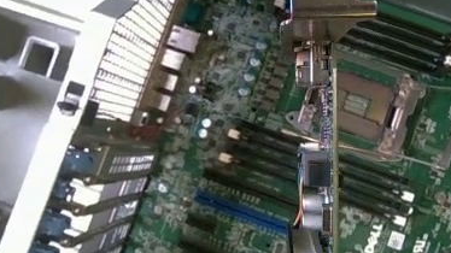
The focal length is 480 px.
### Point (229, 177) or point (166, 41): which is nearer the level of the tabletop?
point (229, 177)

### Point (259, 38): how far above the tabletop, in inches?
0.7

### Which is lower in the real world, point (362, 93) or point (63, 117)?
point (362, 93)

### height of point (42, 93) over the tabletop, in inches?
0.0

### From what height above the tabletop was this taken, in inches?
16.2

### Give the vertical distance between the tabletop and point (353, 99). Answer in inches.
0.6

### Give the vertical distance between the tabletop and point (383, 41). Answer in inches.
0.6

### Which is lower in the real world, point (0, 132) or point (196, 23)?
point (0, 132)

